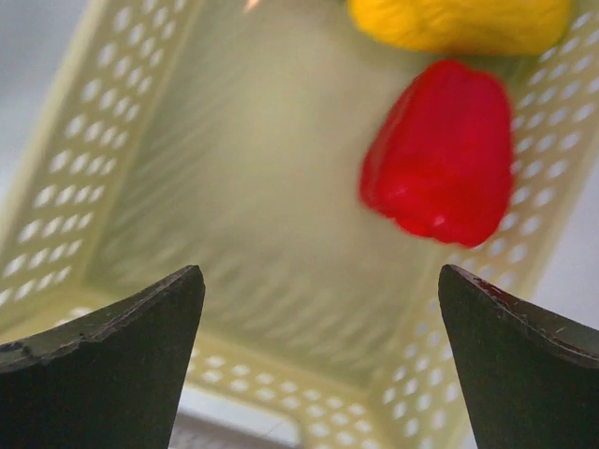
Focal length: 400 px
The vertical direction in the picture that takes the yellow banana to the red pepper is down.
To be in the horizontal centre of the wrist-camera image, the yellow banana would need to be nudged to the left.
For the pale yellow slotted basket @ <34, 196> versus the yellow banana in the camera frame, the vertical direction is down.
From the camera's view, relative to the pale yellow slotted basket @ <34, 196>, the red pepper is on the right.
